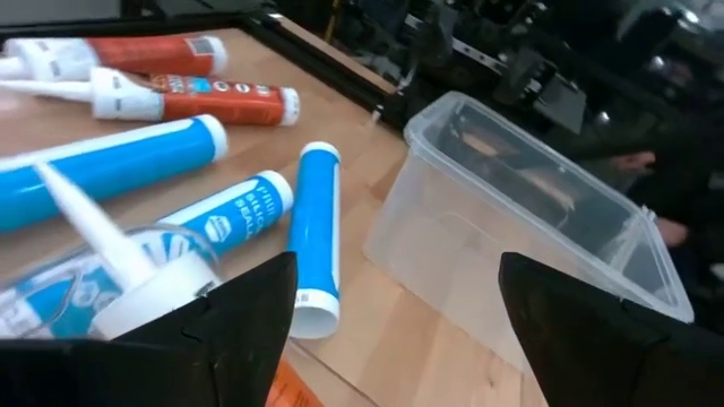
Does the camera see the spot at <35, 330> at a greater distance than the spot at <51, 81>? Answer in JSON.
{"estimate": false}
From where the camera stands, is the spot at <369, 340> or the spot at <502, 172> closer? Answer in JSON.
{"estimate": "spot at <369, 340>"}
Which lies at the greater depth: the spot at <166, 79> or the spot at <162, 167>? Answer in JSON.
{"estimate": "spot at <166, 79>"}
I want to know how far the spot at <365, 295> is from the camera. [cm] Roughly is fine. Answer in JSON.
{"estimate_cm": 35}
